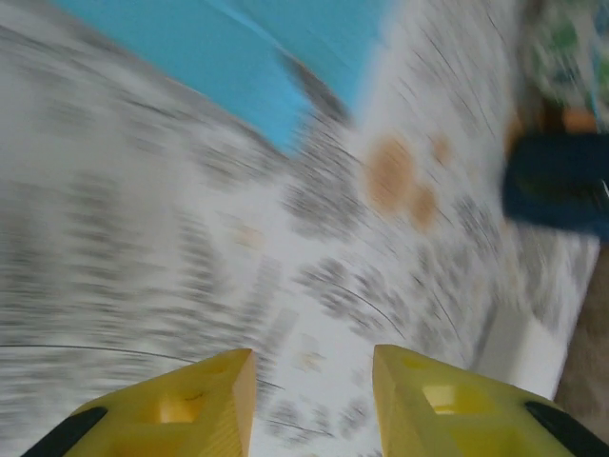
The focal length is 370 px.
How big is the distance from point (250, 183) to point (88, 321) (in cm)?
7.0

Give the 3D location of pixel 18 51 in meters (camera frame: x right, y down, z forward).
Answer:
(-0.071, -0.043, 0.090)

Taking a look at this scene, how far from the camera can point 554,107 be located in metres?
0.32

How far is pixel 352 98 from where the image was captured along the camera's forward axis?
0.15 m

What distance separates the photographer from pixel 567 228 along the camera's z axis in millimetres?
282

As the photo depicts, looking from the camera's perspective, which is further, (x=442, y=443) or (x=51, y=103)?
(x=51, y=103)

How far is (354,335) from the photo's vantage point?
8.00 inches

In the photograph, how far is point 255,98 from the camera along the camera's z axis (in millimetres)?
115

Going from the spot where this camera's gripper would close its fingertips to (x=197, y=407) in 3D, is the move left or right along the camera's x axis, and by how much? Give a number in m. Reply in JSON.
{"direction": "left", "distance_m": 0.023}

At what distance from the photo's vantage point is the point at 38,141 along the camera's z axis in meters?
0.10

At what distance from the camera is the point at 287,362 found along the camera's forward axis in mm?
172

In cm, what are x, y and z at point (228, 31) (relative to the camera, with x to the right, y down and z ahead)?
(-2.2, -5.6, 10.4)

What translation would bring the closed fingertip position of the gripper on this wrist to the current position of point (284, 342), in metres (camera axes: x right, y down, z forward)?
(-0.012, 0.017, 0.074)

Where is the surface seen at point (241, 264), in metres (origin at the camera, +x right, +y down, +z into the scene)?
(-0.026, 0.014, 0.145)

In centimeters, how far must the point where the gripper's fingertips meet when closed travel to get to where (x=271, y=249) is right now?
6.7

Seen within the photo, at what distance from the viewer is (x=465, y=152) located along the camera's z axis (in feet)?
0.83

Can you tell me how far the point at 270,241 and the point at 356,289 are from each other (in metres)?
0.07

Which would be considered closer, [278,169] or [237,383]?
[237,383]

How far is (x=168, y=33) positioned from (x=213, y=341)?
105 millimetres

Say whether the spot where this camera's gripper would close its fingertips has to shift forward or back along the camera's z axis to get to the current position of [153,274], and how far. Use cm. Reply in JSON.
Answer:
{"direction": "forward", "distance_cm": 2.8}

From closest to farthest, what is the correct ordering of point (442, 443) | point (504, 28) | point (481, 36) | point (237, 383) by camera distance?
point (442, 443), point (237, 383), point (481, 36), point (504, 28)

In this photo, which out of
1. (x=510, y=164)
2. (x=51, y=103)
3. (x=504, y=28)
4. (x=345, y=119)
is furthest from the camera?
(x=510, y=164)

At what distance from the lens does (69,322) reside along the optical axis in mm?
108

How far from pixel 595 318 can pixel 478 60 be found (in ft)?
2.06

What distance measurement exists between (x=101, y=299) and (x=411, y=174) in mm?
167

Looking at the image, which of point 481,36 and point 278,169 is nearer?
point 278,169

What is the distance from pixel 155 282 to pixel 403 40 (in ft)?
0.54
